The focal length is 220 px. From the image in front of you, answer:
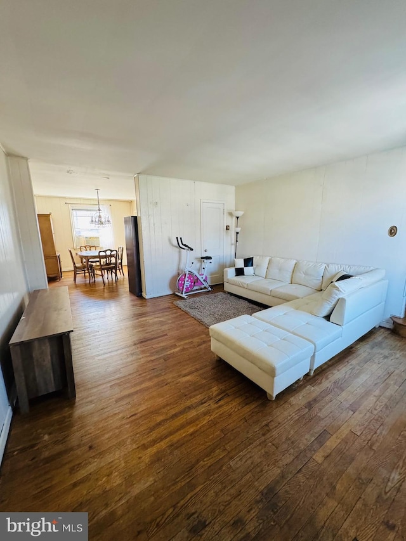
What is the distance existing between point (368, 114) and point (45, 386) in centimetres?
397

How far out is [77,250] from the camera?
779 cm

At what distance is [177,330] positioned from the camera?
325 cm

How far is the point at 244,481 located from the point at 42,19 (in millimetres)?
2802

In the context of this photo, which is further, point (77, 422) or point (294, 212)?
point (294, 212)

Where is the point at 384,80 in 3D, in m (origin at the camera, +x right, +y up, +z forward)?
(1.37, 1.43, 1.63)

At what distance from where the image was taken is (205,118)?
7.07ft

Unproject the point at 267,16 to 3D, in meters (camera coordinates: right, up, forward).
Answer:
(0.33, 1.31, 1.12)

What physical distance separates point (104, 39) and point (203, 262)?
14.5ft

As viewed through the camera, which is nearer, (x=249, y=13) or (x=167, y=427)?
(x=249, y=13)

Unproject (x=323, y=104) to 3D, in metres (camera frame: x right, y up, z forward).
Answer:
(1.07, 1.47, 1.92)

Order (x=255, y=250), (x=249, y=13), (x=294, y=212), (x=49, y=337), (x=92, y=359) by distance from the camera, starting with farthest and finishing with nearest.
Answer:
1. (x=255, y=250)
2. (x=294, y=212)
3. (x=92, y=359)
4. (x=49, y=337)
5. (x=249, y=13)

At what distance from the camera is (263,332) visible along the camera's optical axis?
2.26 metres

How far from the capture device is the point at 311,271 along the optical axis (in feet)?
12.8

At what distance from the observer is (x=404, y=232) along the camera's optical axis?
9.93ft

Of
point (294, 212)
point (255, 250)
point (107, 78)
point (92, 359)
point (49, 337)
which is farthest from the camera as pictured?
point (255, 250)

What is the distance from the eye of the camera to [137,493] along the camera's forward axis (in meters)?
1.26

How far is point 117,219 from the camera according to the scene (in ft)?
27.3

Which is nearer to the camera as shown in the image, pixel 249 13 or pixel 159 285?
pixel 249 13

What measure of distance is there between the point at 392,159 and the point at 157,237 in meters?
4.12

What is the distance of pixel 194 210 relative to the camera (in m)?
5.14

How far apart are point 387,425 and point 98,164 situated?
479 centimetres

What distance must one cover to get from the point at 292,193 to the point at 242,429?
4109 millimetres
